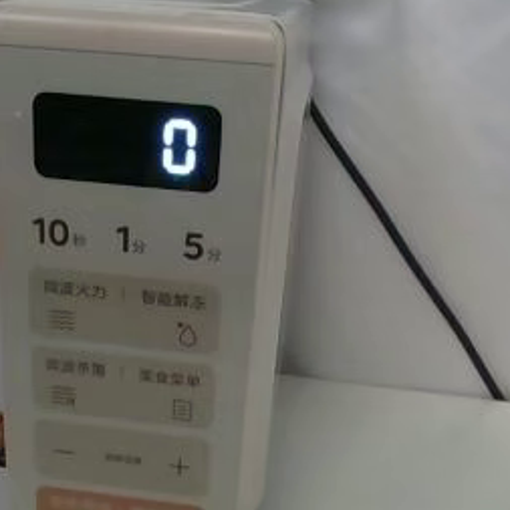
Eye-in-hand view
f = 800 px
What's the dark display's width?
=> 24 mm
Whats the length of the dark display
=> 54 mm
Quick one: depth of the dark display?
=> 224 mm
what depth is the control panel at
=> 249 mm
